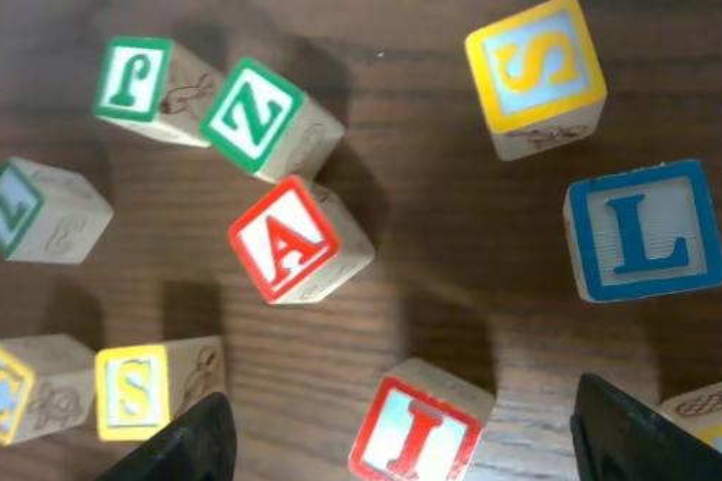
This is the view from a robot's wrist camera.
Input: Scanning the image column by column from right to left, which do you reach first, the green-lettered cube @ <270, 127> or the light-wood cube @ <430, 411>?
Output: the light-wood cube
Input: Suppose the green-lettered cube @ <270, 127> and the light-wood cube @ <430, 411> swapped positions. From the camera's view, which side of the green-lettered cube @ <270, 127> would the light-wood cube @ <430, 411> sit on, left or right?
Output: left
